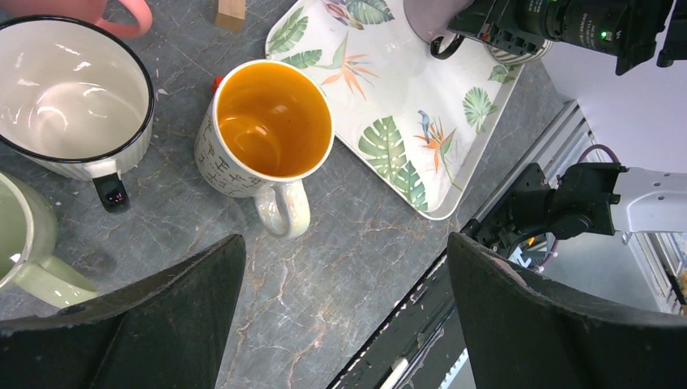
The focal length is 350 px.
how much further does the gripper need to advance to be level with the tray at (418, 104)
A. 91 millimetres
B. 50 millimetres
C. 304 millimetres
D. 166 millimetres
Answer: C.
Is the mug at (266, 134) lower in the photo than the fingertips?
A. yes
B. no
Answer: B.
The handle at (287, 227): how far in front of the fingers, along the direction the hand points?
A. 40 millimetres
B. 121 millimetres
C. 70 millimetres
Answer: C.
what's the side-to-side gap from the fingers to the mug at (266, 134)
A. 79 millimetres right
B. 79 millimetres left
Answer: B.
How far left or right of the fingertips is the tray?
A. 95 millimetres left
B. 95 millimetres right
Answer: B.
